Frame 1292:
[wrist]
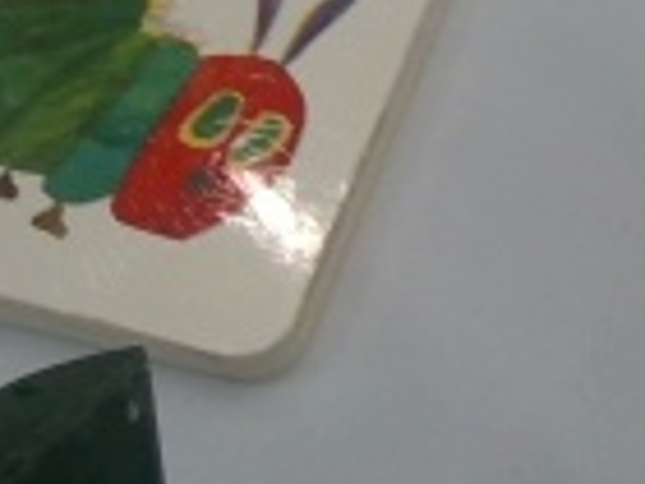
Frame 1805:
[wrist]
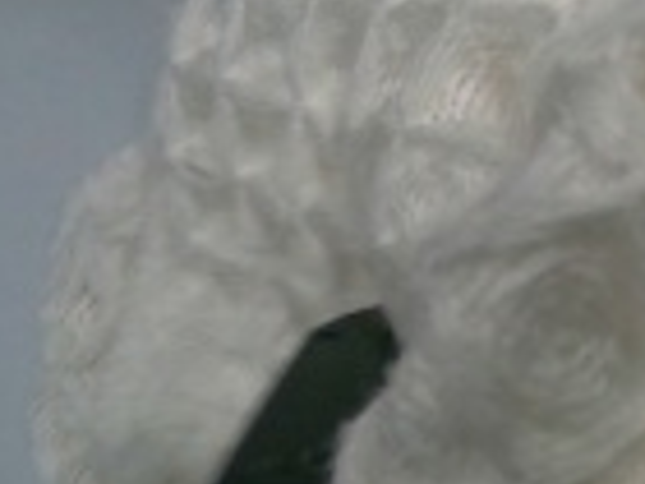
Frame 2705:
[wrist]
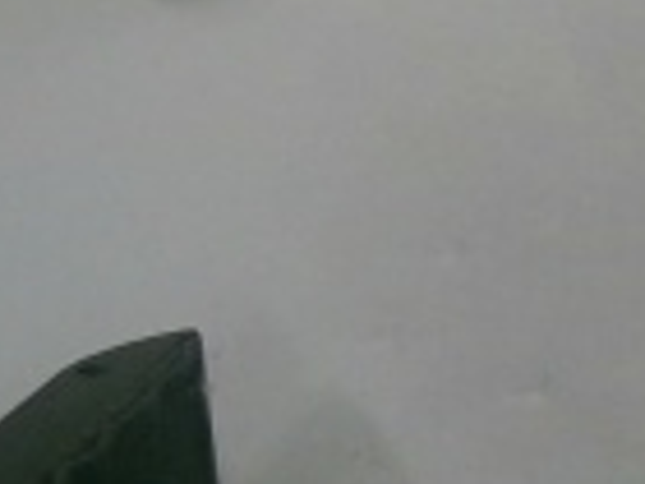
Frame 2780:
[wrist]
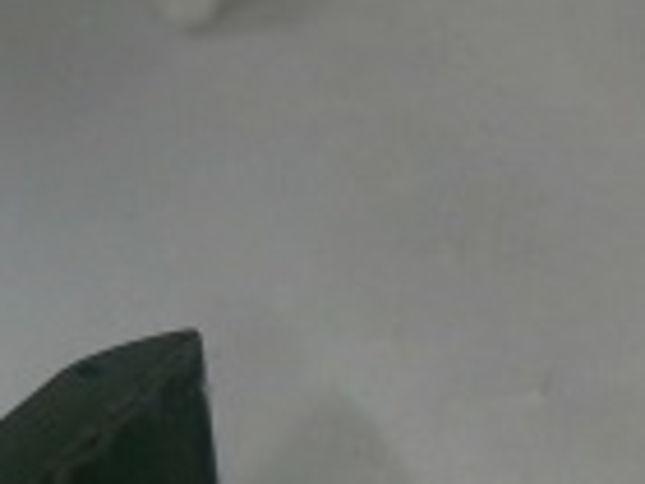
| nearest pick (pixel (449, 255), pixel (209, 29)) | Pixel (449, 255) |
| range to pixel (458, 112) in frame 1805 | 8 cm |
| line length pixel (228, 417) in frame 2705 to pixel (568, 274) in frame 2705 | 4 cm |
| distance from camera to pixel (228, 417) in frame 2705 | 11 cm |
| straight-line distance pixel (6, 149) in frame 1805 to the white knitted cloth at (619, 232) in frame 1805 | 13 cm |
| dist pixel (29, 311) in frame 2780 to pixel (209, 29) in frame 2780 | 4 cm |
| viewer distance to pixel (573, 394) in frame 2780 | 10 cm |
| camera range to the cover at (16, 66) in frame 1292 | 21 cm |
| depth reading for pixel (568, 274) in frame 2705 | 11 cm |
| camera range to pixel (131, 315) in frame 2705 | 12 cm |
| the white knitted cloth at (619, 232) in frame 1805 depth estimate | 6 cm |
